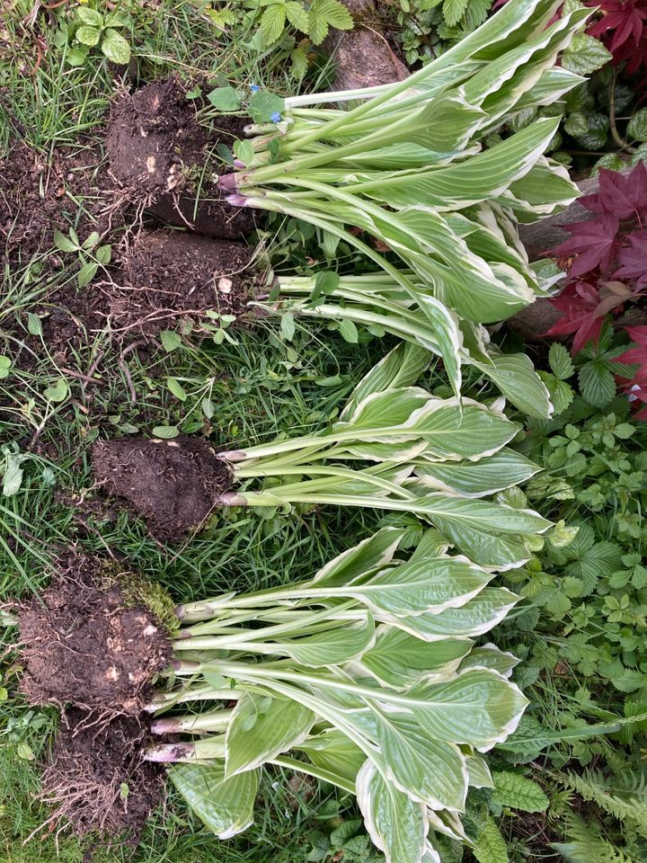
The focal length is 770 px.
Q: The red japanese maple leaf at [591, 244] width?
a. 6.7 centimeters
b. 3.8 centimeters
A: a
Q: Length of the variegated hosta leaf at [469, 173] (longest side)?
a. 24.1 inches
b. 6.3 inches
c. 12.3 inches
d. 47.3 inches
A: b
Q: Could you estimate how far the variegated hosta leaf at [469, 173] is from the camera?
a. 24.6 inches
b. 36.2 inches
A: a
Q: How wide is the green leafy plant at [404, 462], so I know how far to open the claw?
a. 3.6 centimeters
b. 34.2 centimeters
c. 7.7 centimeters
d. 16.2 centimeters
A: d
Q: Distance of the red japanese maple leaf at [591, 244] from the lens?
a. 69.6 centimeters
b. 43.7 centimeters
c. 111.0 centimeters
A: a
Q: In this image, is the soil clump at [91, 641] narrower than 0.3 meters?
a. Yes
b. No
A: a
